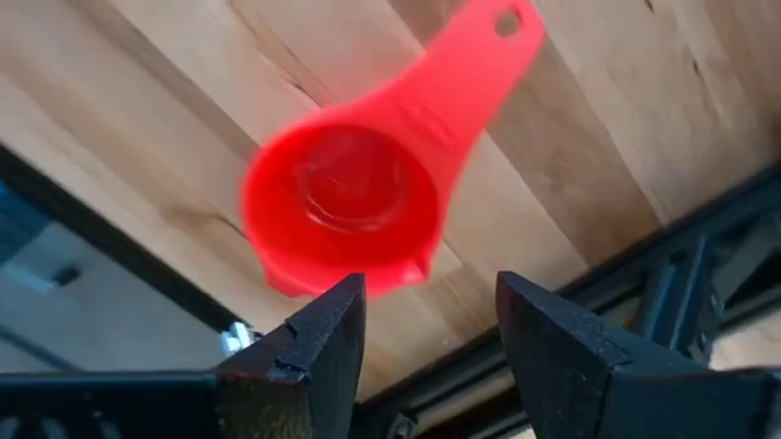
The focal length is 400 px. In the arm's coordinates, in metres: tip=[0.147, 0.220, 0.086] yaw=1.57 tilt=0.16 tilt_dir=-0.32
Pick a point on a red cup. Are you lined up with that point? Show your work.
Red cup: at (354, 200)
Where the gripper would land: (433, 204)
Error right in the image ≈ -0.034 m
Error up in the image ≈ -0.009 m
Image right, in the arm's axes = (cos(yaw), sin(yaw)) = (cos(1.57), sin(1.57)) = (0.001, 1.000)
Image up, in the arm's axes = (-sin(yaw), cos(yaw)) = (-1.000, 0.001)
Move = error right × image right + error up × image up = -0.034 × (0.001, 1.000) + (-0.009) × (-1.000, 0.001) = (0.009, -0.034) m
Target = tip + move = (0.147, 0.220) + (0.009, -0.034) = (0.156, 0.186) m
Length of the move = √(0.009² + (-0.034)²) = 0.035 m
Lined up (within 0.02 m)? 0.035 ≥ 0.02, so no
